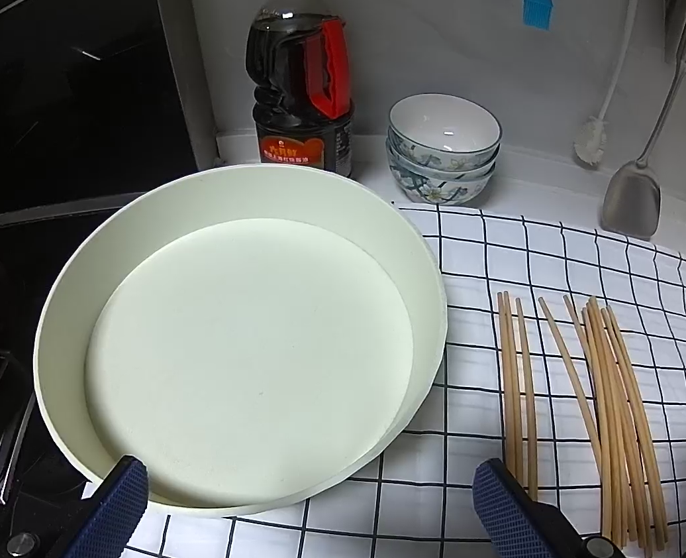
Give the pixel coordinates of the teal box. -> no teal box visible
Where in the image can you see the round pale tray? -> (418, 275)
